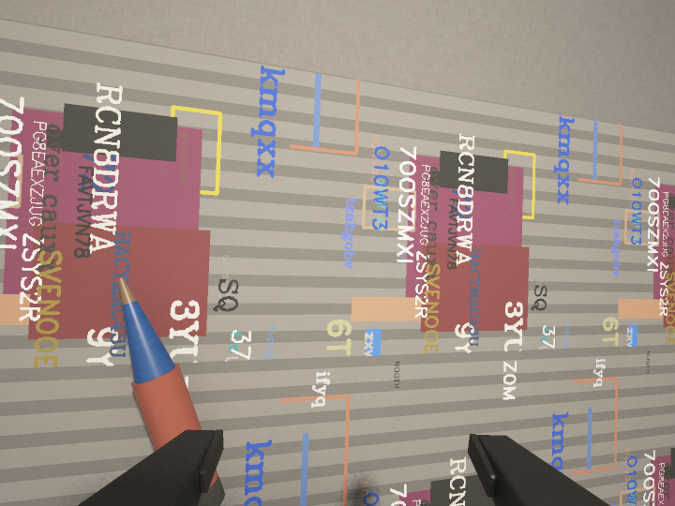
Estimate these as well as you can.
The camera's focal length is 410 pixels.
Q1. The marker left of the gripper? Answer yes or no.
A1. Yes

Q2. Q: in the end effector's frame, how should the end effector translate to align with the point at column 485, row 262? Measure in cm. Roughly is fine.
A2. right by 7 and up by 2

Q3. Which way should I jog the tool to line it up with the point at column 600, row 318, left or right?
A3. right

Q4. How far apart sideways are the gripper tips and the point at column 435, row 180, and in what direction? Measure in cm. Roughly is fine.
A4. right by 5

Q5. Measure how far the point at column 435, row 180 sits above or below the gripper's centerline in the wrist view. Measure in cm. Roughly is fine.
A5. up by 6

Q6. How much does the wrist need to advance for the fingertips to be even with the point at column 600, row 318? Measure in cm. Roughly is fine. Number only.
A6. 12

